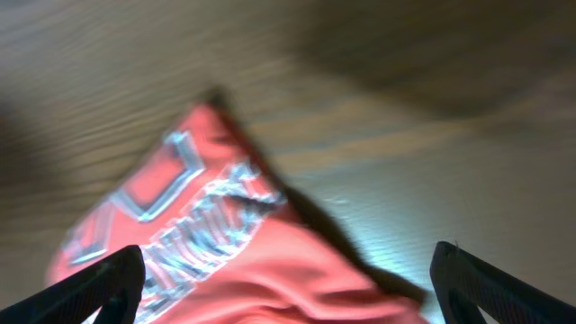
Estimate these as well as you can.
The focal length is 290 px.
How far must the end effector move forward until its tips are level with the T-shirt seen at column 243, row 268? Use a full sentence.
Ignoring sideways offset, the T-shirt seen at column 243, row 268 is ahead of the fingertips along the gripper's axis by 0.079 m.

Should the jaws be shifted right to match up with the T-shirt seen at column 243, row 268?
No.

